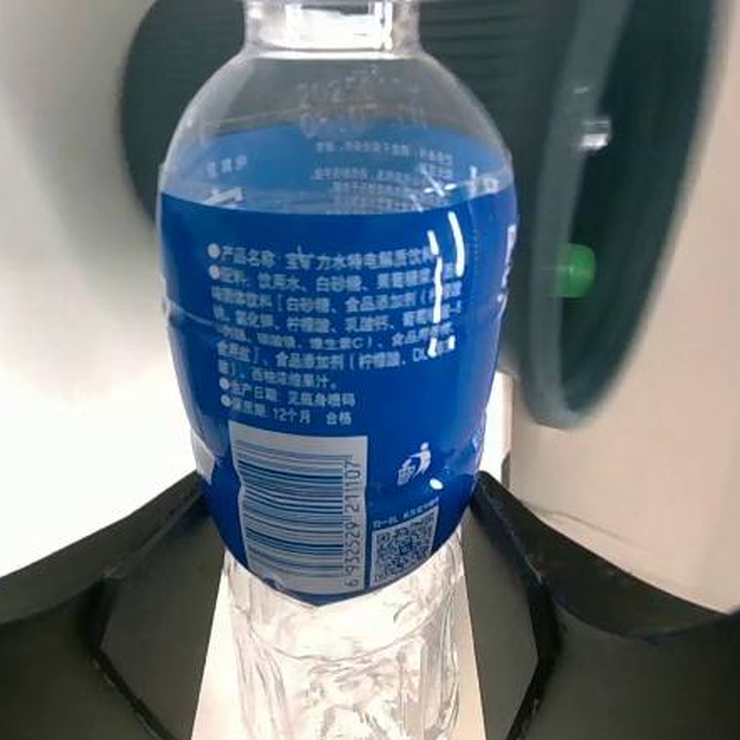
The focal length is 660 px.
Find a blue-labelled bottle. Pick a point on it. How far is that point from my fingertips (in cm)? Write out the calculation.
Where the fingertips would meet: pixel (343, 482), depth ~ 14.9 cm
Blue-labelled bottle: pixel (340, 208), depth ~ 8.0 cm
Forward = object depth - fingertip depth = 8.0 - 14.9 = -6.9 cm
Right of the fingertips ~ 0.2 cm
Down from the fingertips ~ -4.1 cm
Straight-line distance = sqrt(forward**2 + right**2 + down**2) = sqrt((-6.9)**2 + 0.2**2 + (-4.1)**2) = 8.0 cm
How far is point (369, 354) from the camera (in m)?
0.088
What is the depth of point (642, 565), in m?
1.095
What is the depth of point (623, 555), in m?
1.105
